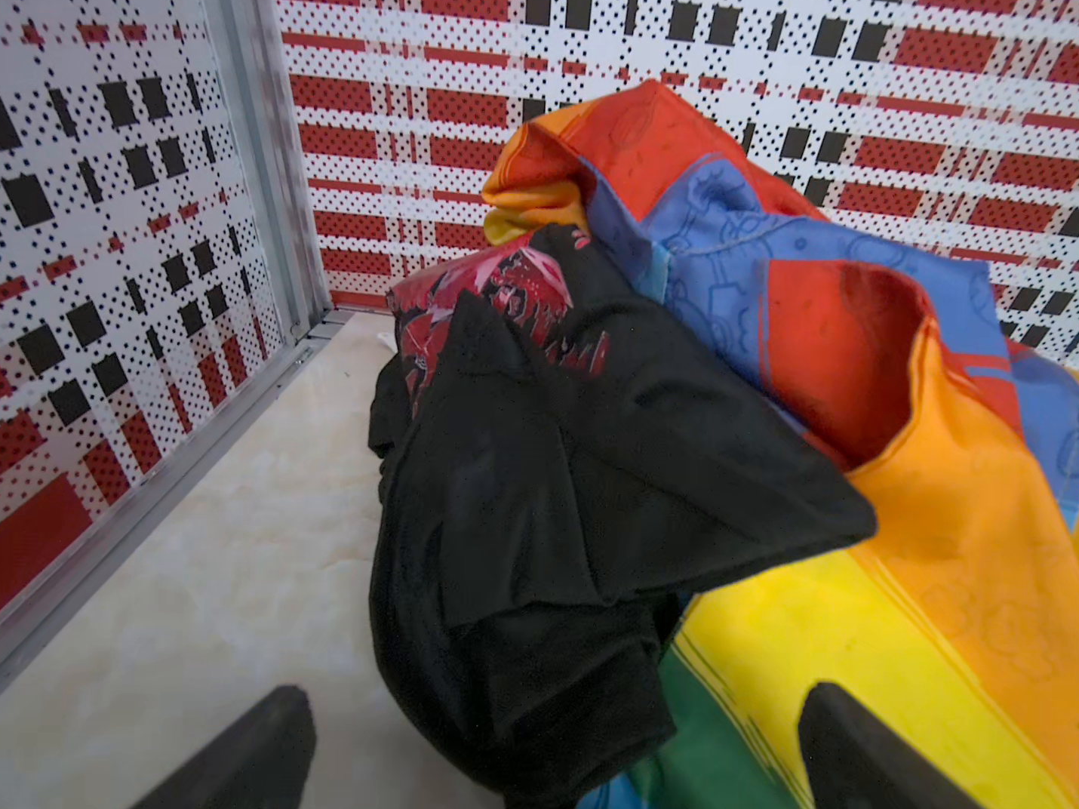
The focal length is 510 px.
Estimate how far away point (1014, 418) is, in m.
0.157
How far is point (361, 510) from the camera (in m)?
0.296
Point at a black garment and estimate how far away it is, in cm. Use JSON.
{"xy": [597, 478], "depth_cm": 17.5}
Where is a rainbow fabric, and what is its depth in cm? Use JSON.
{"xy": [1045, 607], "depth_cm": 13.7}
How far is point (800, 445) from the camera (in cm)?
13.8
